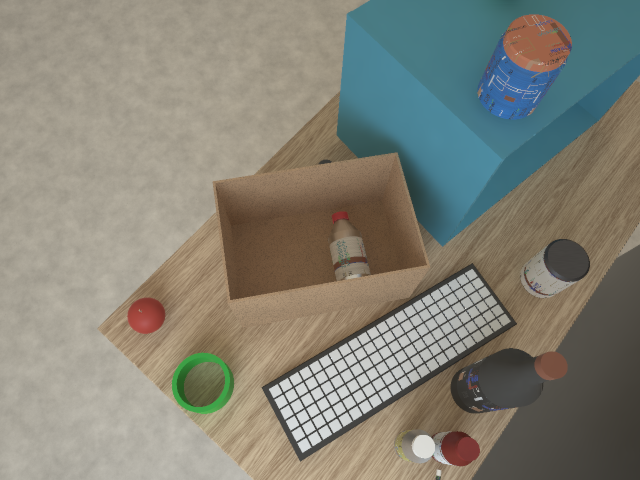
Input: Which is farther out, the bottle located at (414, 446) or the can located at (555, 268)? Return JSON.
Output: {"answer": "can"}
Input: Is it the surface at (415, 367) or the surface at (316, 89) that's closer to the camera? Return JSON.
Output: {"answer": "surface at (415, 367)"}
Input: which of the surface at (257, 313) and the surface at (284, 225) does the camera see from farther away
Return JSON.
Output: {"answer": "surface at (284, 225)"}
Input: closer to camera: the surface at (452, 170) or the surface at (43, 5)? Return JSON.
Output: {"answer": "surface at (452, 170)"}
